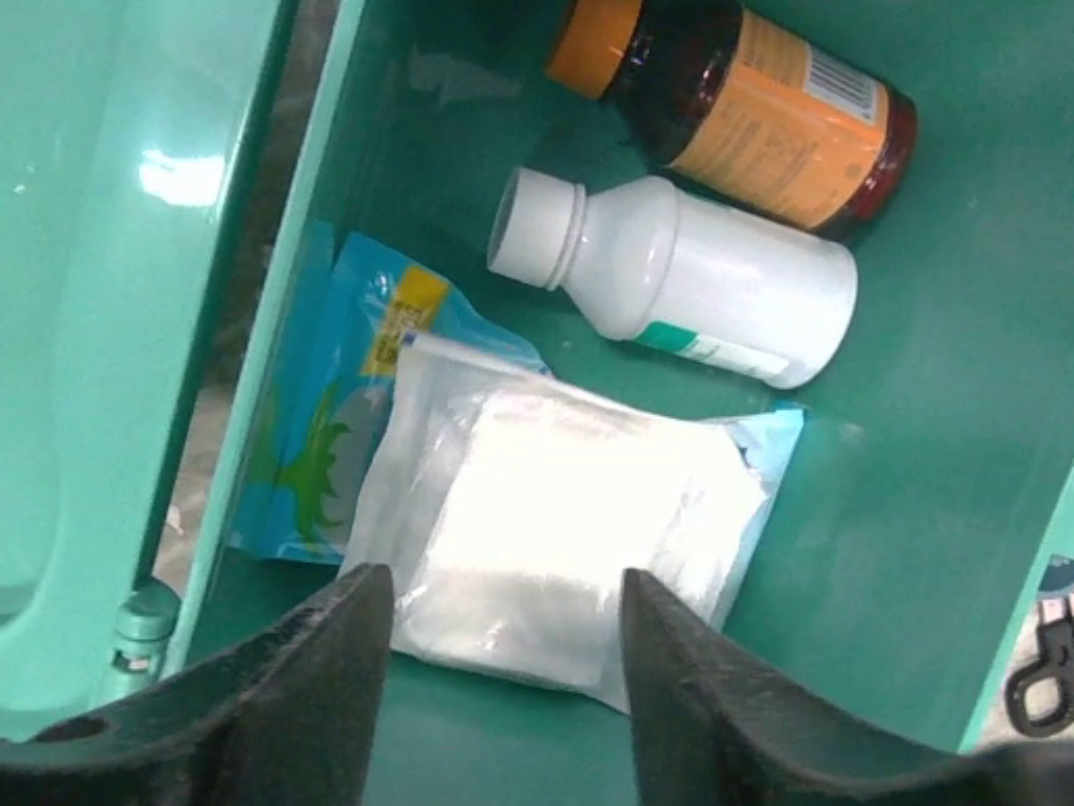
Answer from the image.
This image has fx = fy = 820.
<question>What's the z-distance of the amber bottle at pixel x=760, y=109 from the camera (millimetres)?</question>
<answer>Approximately 209 millimetres.</answer>
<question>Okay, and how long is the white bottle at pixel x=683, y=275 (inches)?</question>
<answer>It's about 4 inches long.</answer>
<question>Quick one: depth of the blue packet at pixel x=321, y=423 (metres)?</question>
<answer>Roughly 0.23 metres.</answer>
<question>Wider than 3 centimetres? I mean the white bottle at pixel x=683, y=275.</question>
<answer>Yes.</answer>
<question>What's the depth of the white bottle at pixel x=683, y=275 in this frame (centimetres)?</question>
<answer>Around 21 centimetres.</answer>
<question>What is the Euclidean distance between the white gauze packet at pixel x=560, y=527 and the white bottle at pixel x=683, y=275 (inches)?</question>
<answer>About 3 inches.</answer>
